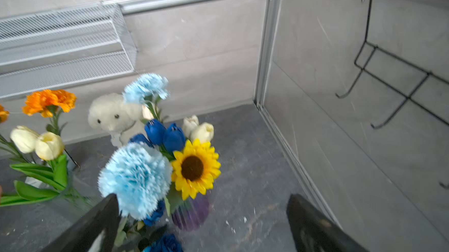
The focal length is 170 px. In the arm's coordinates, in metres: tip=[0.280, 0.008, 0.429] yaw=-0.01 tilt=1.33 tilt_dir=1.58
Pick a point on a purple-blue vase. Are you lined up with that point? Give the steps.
Purple-blue vase: pixel (189, 217)
Going straight down, the gripper lands: below the image
Gap right in the image ≈ -0.070 m
Gap up in the image ≈ 0.098 m
Image right, in the arm's axes = (cos(yaw), sin(yaw)) = (cos(-0.01), sin(-0.01)) = (1.000, -0.010)
Image up, in the arm's axes = (-sin(yaw), cos(yaw)) = (0.010, 1.000)
Move = gap right × image right + gap up × image up = -0.070 × (1.000, -0.010) + 0.098 × (0.010, 1.000) = (-0.069, 0.099) m
Goal = tip + move = (0.280, 0.008) + (-0.069, 0.099) = (0.211, 0.107) m
Distance to move = √((-0.069)² + 0.099²) = 0.121 m
Lined up (within 0.02 m)? 0.121 ≥ 0.02, so no
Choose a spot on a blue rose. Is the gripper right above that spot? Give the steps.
Blue rose: pixel (155, 129)
Going straight down, the gripper lands: below the image
Gap right in the image ≈ -0.091 m
Gap up in the image ≈ 0.140 m
Image right, in the arm's axes = (cos(yaw), sin(yaw)) = (cos(-0.01), sin(-0.01)) = (1.000, -0.010)
Image up, in the arm's axes = (-sin(yaw), cos(yaw)) = (0.010, 1.000)
Move = gap right × image right + gap up × image up = -0.091 × (1.000, -0.010) + 0.140 × (0.010, 1.000) = (-0.090, 0.141) m
Goal = tip + move = (0.280, 0.008) + (-0.090, 0.141) = (0.190, 0.149) m
Distance to move = √((-0.090)² + 0.141²) = 0.167 m
Lined up (within 0.02 m)? 0.167 ≥ 0.02, so no
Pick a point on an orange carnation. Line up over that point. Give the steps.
Orange carnation: pixel (59, 98)
Going straight down, the gripper lands: below the image
Gap right in the image ≈ -0.285 m
Gap up in the image ≈ 0.207 m
Image right, in the arm's axes = (cos(yaw), sin(yaw)) = (cos(-0.01), sin(-0.01)) = (1.000, -0.010)
Image up, in the arm's axes = (-sin(yaw), cos(yaw)) = (0.010, 1.000)
Move = gap right × image right + gap up × image up = -0.285 × (1.000, -0.010) + 0.207 × (0.010, 1.000) = (-0.283, 0.210) m
Goal = tip + move = (0.280, 0.008) + (-0.283, 0.210) = (-0.003, 0.218) m
Distance to move = √((-0.283)² + 0.210²) = 0.352 m
Lined up before moving (within 0.02 m)? 0.352 ≥ 0.02, so no
